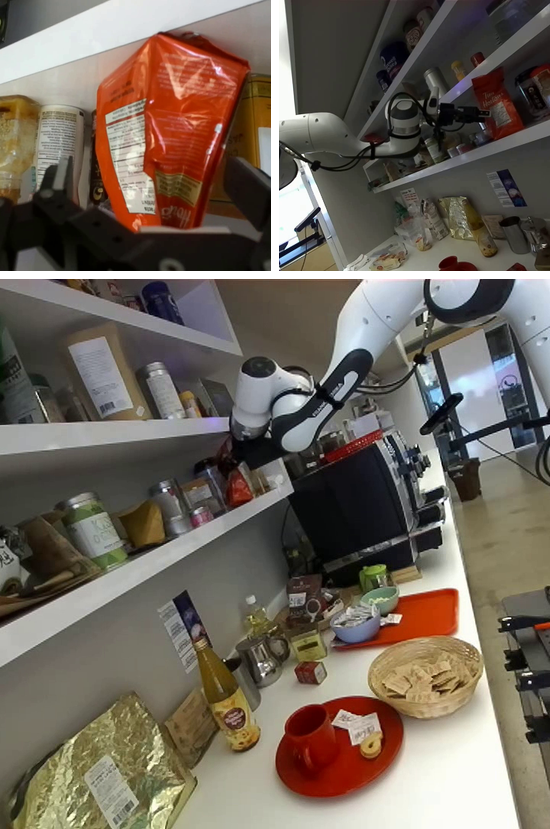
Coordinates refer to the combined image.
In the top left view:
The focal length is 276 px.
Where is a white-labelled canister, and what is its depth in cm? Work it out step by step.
Location: (61, 138)
Endpoints: (35, 150), (83, 155)
Span in the image = √((83 − 35)² + (155 − 150)²) = 48 px
Physical span ≈ 5.6 cm
Depth = focal length × physical span / span in the image = 276 × 5.6 / 48 = 32.2 cm
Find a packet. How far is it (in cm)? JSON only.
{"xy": [177, 97], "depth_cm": 16.4}
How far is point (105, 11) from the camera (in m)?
0.201
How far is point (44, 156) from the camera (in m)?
0.312
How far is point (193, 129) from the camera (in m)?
0.161
